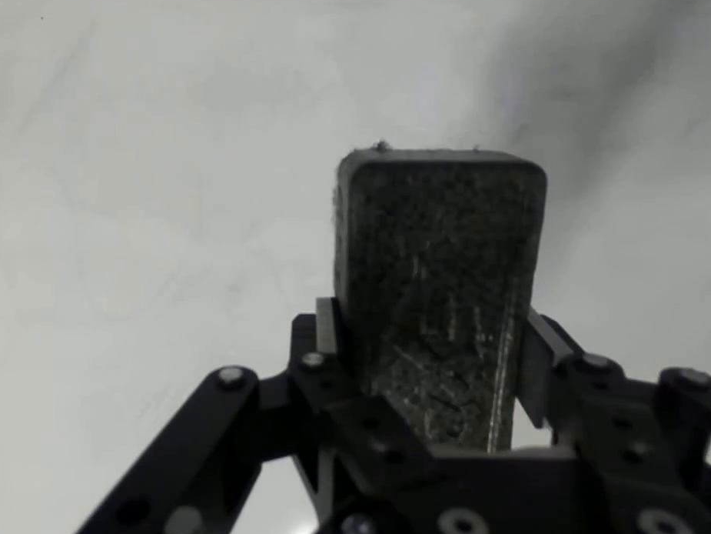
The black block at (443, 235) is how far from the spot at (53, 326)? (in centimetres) 29.8 centimetres
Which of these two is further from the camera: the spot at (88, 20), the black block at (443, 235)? the spot at (88, 20)
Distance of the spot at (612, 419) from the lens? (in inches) 4.0 inches
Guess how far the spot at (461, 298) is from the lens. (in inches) 5.8 inches
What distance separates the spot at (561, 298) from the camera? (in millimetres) 308 millimetres
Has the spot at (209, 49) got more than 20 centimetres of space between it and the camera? yes
